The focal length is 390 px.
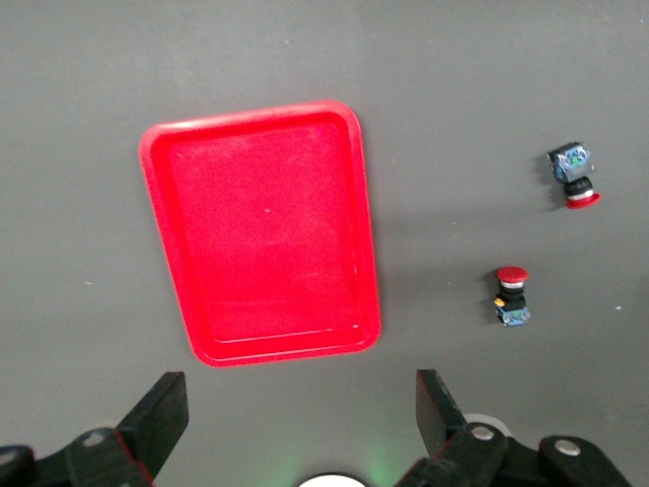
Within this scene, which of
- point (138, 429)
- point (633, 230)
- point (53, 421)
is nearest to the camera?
point (138, 429)

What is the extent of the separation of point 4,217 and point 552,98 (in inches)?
28.25

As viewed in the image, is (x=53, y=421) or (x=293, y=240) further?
(x=53, y=421)

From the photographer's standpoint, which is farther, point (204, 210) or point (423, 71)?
point (204, 210)

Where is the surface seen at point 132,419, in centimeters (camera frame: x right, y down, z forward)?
(-5.9, 5.1, 11.7)

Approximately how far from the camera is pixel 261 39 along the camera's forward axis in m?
0.453

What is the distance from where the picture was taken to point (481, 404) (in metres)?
0.613

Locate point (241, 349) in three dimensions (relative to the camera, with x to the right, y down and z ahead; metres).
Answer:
(-0.124, 0.147, 0.568)

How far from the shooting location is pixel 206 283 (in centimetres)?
54.5

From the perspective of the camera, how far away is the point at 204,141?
1.597 ft

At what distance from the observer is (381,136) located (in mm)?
488

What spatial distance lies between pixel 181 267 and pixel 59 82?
0.262 meters

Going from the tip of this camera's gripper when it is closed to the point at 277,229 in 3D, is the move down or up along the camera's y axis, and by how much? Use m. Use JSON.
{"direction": "up", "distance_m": 0.086}

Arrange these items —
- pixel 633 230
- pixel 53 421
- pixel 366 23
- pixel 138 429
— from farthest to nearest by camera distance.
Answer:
pixel 53 421, pixel 633 230, pixel 366 23, pixel 138 429

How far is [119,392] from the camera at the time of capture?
1.976 feet

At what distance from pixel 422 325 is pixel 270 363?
0.762ft

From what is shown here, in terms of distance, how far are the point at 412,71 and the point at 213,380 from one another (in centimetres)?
51.3

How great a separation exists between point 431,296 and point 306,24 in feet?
1.256

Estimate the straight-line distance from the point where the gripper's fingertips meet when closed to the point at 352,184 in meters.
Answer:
0.356

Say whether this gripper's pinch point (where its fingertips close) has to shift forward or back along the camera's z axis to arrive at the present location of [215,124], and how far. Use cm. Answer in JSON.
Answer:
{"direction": "forward", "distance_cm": 29.8}

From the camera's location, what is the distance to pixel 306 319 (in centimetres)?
56.3

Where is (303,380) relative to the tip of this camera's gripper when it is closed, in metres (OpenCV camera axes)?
(-0.026, 0.140, 0.434)

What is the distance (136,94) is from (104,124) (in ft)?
0.182

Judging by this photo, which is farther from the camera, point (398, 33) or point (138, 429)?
point (398, 33)

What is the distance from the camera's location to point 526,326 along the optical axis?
57.1 centimetres

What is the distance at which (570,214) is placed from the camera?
0.520 meters

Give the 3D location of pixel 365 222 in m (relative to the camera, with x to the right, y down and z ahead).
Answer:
(0.048, -0.031, 0.493)
